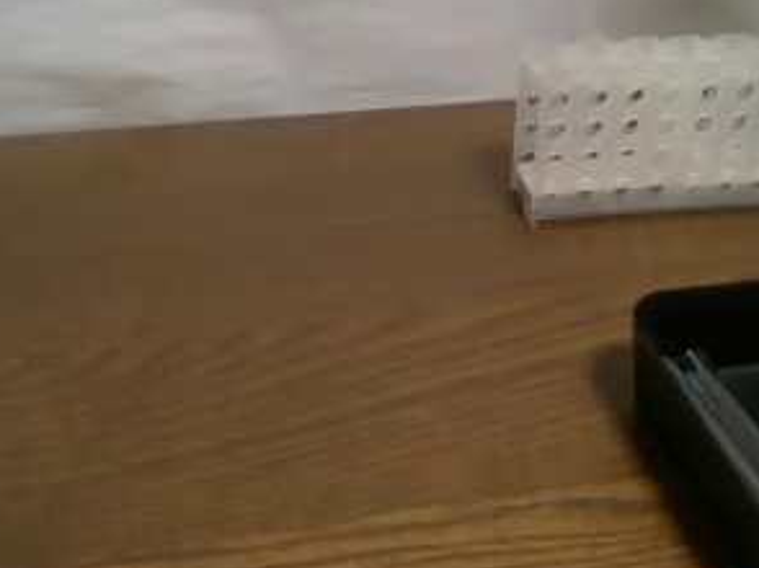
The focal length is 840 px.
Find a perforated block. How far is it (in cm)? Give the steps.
Position in the image: (675, 127)
Endpoints: (670, 36), (681, 209)
Apparent size = √((681 - 670)² + (209 - 36)²) = 173 px
True size ≈ 10.4 cm
Depth = focal length × true size / apparent size = 840 × 10.4 / 173 = 50.5 cm
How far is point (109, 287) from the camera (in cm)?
44.3
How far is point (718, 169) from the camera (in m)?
0.503
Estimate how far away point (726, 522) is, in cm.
29.1
